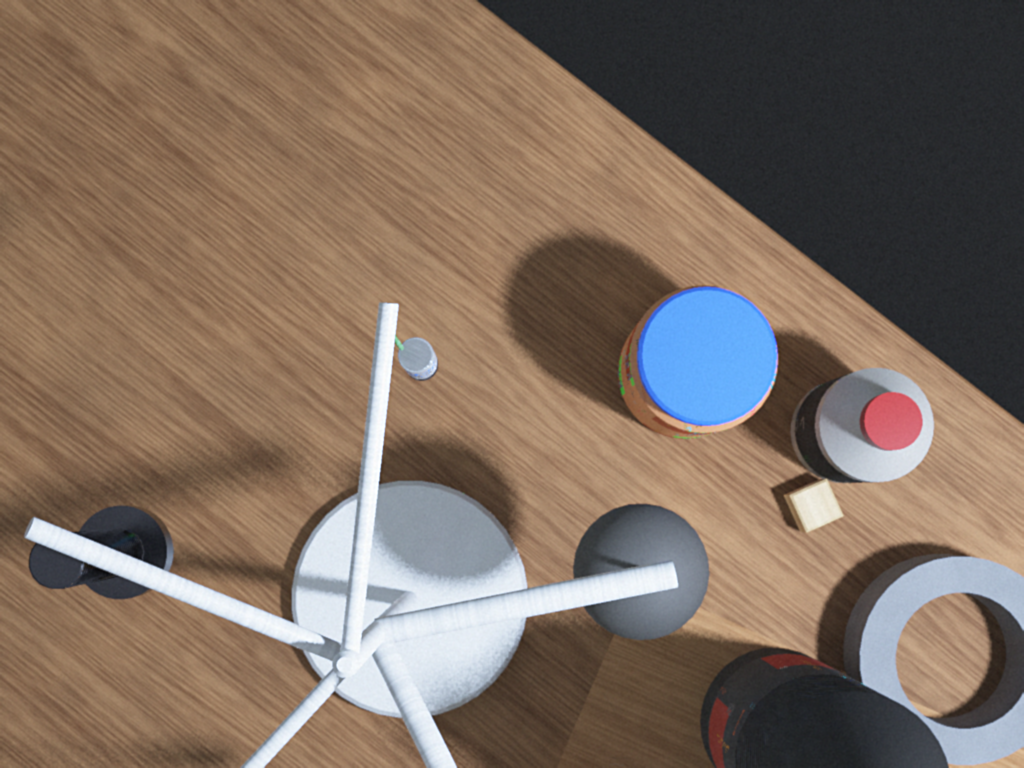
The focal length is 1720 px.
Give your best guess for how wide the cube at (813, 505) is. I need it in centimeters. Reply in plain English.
Best guess: 2.7 cm.
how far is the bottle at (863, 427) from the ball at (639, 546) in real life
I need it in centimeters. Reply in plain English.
I'd say 15.2 cm.
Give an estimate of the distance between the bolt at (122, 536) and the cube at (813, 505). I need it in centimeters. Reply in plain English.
The distance is about 45.7 cm.
